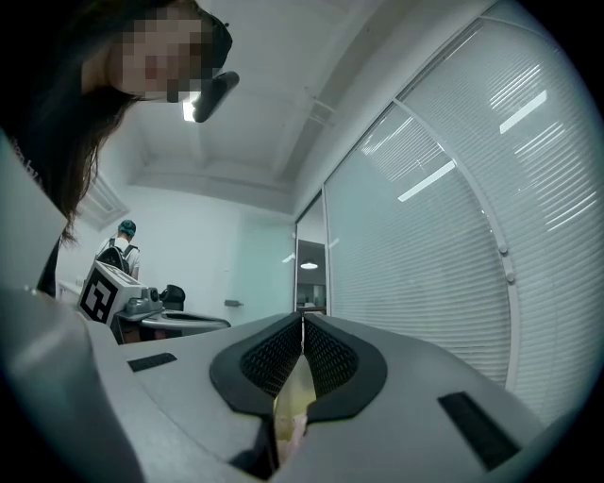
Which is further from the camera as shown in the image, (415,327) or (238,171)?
(238,171)

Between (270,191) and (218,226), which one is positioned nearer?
(218,226)

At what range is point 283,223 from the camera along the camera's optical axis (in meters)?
2.33

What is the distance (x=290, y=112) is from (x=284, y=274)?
8.062 ft

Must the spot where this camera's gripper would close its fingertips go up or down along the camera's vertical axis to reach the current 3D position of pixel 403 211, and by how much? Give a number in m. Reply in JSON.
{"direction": "up", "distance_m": 0.209}

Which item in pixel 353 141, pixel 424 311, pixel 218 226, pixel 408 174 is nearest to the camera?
pixel 424 311

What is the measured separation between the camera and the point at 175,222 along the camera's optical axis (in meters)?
1.72

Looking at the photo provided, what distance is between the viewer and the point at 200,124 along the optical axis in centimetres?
156.8

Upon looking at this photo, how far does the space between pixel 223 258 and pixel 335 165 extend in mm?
1838

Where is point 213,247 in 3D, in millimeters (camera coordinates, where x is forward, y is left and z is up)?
(1822, 1247, -97)

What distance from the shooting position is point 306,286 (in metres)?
2.20

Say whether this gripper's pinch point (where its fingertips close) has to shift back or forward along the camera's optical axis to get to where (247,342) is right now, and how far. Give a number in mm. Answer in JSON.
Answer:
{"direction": "back", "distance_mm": 47}

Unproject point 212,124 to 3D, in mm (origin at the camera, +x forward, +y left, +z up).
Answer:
(1748, 1488, 1933)

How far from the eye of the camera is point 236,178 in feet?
7.91

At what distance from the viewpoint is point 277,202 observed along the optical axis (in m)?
2.55

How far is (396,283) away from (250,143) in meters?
2.86

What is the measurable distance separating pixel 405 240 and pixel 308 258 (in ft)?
6.07

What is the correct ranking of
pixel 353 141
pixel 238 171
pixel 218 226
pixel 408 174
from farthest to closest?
pixel 238 171, pixel 218 226, pixel 353 141, pixel 408 174

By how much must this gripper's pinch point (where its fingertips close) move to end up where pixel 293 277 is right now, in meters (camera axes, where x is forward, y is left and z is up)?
(1.975, 0.129, -0.501)

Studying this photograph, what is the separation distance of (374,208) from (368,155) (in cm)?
47.4

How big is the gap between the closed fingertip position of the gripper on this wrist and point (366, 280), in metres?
0.86

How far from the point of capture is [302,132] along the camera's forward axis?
6.587ft

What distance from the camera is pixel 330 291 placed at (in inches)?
45.10

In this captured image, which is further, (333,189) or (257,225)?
(257,225)

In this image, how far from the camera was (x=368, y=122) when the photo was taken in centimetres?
97.2

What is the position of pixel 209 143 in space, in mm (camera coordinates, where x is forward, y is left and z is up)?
(2032, 1702, 1776)

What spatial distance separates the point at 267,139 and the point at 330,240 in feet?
6.97
